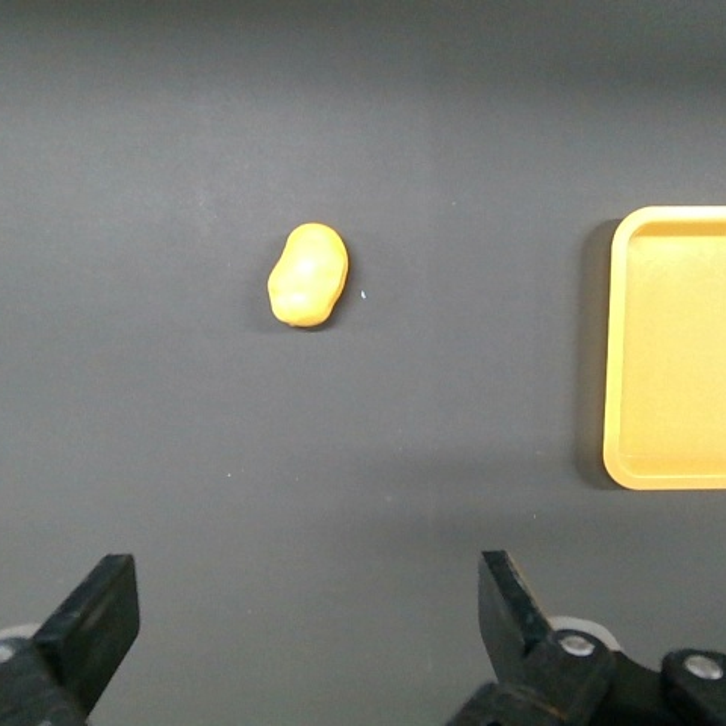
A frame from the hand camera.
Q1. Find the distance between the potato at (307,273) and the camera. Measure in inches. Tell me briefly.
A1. It's about 20.2in away.

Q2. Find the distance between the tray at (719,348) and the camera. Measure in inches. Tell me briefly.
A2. It's about 22.2in away.

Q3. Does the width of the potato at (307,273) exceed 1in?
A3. yes

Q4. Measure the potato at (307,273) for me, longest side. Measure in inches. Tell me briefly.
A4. It's about 3.7in long.

